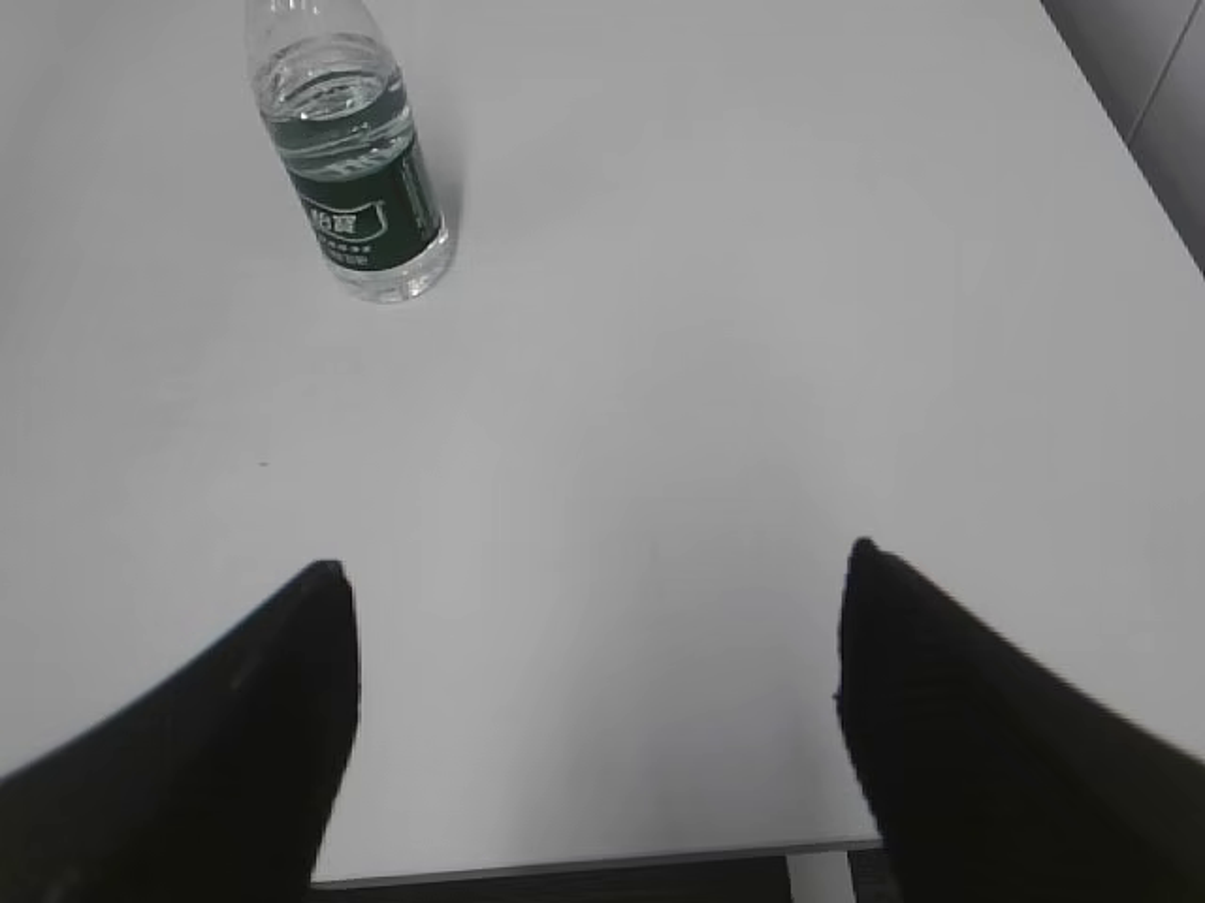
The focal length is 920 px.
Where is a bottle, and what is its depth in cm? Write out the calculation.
Position in the image: (328, 89)
Edge pixels: (283, 163), (412, 124)
Size in the image = √((412 − 283)² + (163 − 124)²) = 135 px
Actual size ≈ 5.5 cm
Distance from the camera = focal length × actual size / size in the image = 920 × 5.5 / 135 = 37.5 cm
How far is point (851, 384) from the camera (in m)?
0.400
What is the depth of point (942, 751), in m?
0.090
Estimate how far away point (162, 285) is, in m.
0.458
